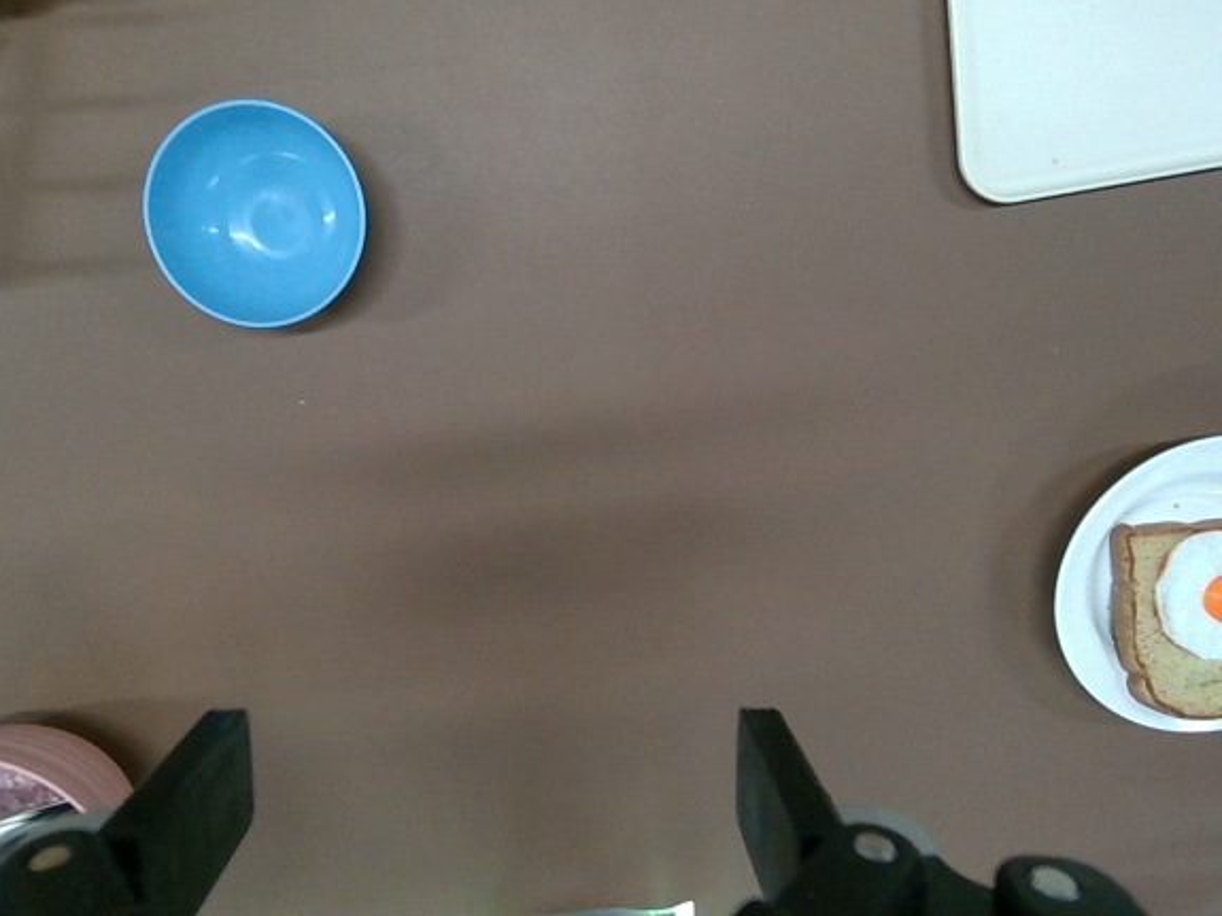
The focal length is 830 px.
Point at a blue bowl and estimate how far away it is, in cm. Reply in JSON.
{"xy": [256, 213], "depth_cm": 53.9}
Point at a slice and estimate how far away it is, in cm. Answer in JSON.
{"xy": [1172, 681], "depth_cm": 55.3}
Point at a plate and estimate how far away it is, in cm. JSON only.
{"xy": [1176, 485], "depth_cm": 56.8}
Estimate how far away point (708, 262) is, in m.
0.552
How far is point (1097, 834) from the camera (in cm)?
64.0
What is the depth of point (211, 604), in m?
0.599
